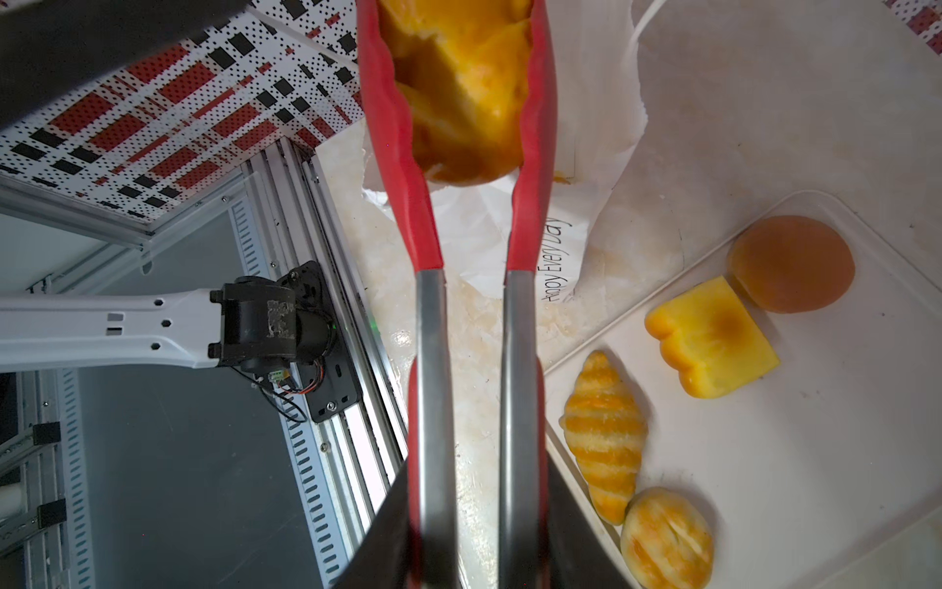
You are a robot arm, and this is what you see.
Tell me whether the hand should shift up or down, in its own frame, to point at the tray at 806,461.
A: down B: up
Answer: A
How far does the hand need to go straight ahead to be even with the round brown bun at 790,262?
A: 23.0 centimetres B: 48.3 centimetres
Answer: A
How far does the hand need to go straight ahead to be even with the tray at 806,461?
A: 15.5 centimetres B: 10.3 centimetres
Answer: A
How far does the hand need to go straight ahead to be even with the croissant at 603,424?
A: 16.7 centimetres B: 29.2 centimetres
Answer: A
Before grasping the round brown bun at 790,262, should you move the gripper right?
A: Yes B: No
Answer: A
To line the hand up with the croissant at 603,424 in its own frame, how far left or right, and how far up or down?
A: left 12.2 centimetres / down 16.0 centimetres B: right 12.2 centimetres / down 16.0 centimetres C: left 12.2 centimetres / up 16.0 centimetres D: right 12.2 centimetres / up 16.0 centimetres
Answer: B
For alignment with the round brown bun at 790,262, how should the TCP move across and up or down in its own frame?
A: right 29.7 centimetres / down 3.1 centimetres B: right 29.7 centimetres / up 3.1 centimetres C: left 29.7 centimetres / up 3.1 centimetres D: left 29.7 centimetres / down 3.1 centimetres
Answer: A
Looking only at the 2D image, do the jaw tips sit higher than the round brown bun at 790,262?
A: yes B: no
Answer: B
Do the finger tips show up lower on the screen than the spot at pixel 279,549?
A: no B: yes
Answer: A
